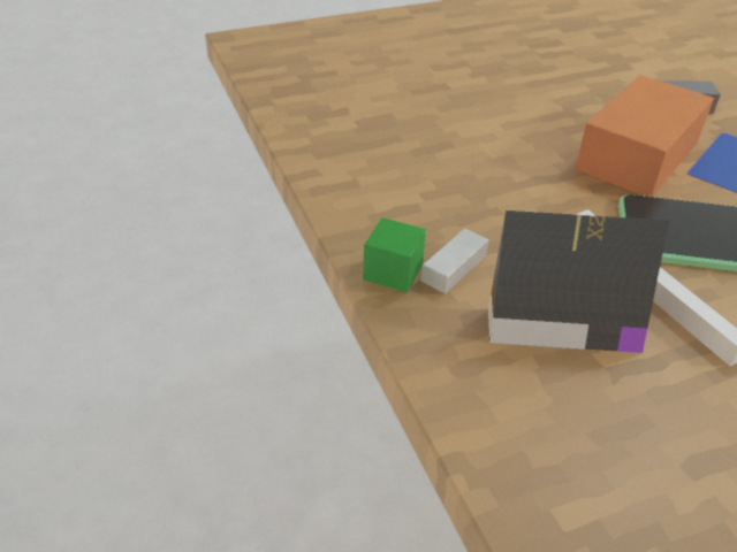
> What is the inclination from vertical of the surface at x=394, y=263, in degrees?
Roughly 0°.
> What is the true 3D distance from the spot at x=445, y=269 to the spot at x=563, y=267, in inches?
Roughly 3 inches.
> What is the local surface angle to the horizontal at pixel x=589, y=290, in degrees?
Roughly 70°.
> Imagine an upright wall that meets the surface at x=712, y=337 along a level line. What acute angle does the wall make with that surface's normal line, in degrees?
Roughly 90°.
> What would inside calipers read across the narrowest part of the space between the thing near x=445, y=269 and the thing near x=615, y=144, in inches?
Roughly 6 inches.
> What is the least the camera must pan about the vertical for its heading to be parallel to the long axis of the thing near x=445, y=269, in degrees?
Roughly 37°.
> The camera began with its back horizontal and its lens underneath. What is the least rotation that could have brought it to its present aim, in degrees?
Roughly 48°.
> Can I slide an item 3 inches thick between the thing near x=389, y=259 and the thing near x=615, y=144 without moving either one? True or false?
True.
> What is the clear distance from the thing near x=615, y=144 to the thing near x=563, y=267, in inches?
Roughly 6 inches.
